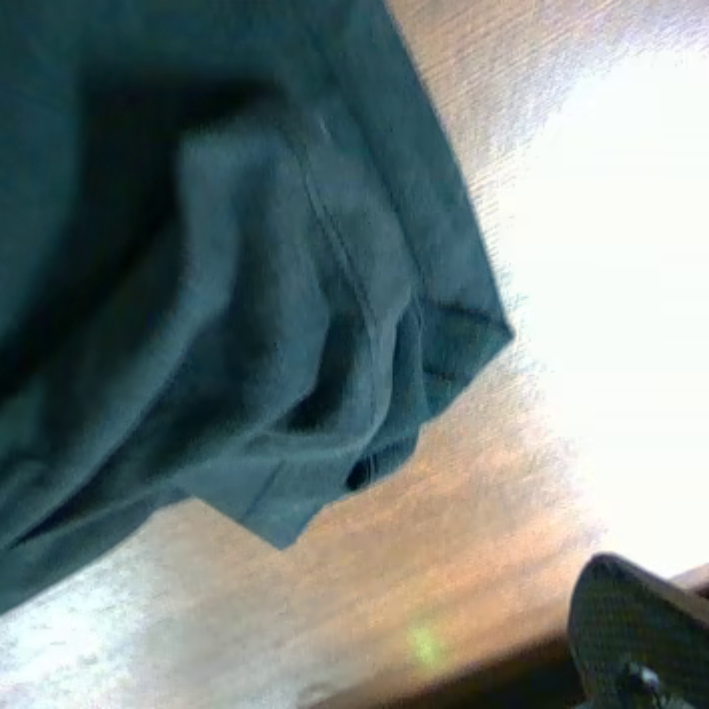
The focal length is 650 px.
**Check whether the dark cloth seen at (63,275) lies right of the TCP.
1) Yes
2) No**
2

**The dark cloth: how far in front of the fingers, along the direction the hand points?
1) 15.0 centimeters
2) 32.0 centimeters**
1

